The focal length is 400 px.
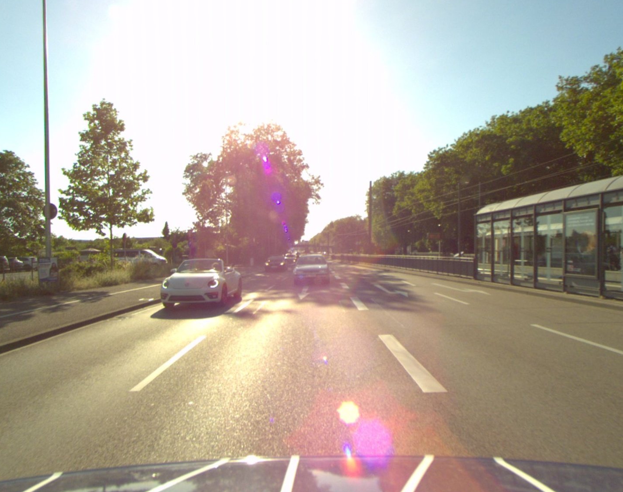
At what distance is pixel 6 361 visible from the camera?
624 centimetres

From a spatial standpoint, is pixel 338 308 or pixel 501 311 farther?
pixel 338 308

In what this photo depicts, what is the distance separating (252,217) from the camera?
157 ft

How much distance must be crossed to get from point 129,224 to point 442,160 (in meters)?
44.9

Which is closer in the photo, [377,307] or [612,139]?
[377,307]

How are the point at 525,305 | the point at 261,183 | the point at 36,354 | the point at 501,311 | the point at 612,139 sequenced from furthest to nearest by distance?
the point at 261,183
the point at 612,139
the point at 525,305
the point at 501,311
the point at 36,354

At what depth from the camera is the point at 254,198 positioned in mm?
43340

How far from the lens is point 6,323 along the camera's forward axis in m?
8.72

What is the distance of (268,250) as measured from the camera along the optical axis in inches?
2614

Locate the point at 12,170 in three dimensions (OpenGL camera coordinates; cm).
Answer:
(-3460, 873, -4459)

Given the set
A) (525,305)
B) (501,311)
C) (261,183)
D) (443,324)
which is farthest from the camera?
(261,183)

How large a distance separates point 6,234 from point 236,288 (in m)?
41.9

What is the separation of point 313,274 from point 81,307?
10976 mm

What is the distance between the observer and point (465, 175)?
174 ft

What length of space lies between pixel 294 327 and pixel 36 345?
501cm

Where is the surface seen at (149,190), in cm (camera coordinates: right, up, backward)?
(-832, 284, -1995)

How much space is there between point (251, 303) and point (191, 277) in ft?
7.83

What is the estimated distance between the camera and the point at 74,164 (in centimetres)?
1833

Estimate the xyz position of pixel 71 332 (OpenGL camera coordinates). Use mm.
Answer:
(-5105, -1841, -8141)

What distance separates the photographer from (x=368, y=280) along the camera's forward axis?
2126 centimetres

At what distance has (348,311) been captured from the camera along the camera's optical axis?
10810 mm

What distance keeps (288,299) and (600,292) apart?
894 centimetres

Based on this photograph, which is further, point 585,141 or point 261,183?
point 261,183
